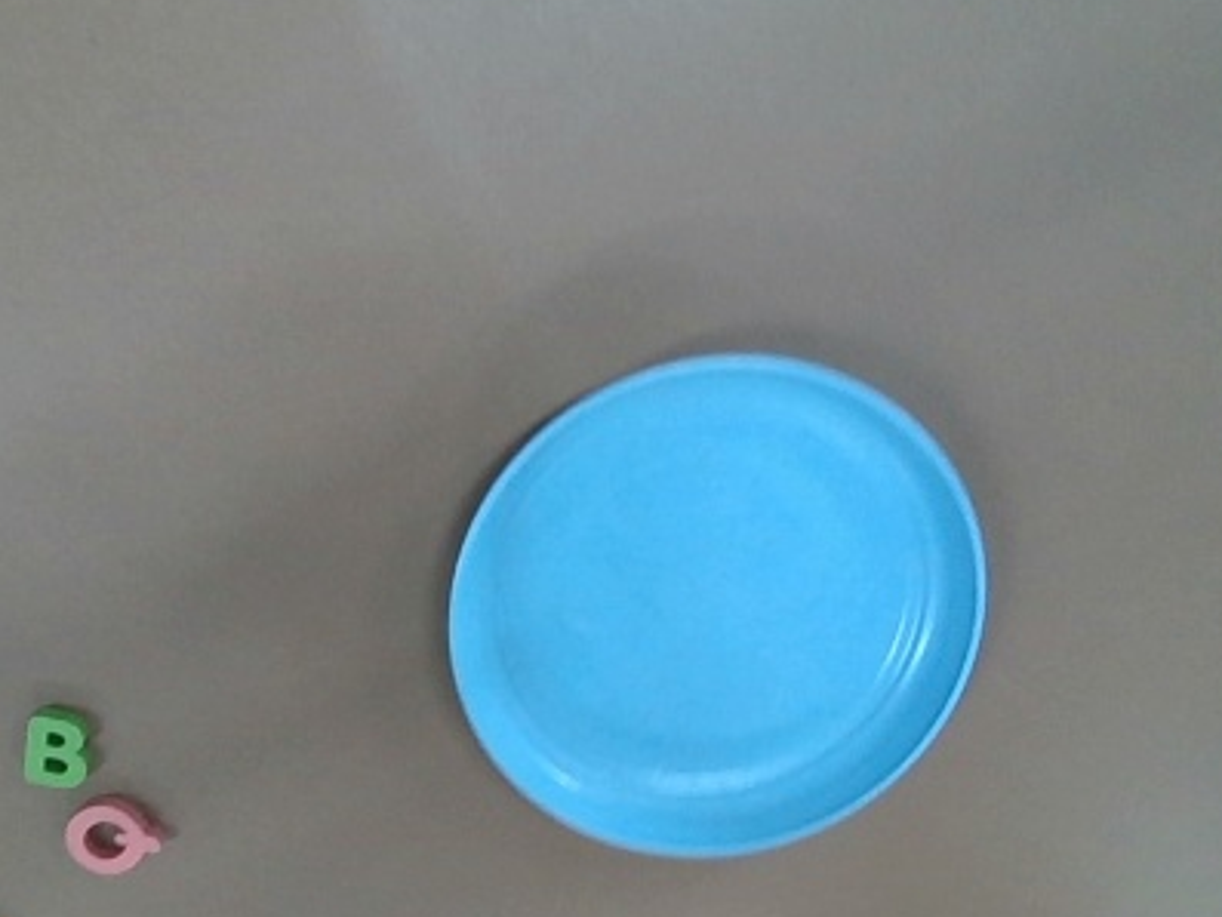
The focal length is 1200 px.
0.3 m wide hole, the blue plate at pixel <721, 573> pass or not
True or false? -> true
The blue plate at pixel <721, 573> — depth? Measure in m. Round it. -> ~0.45 m
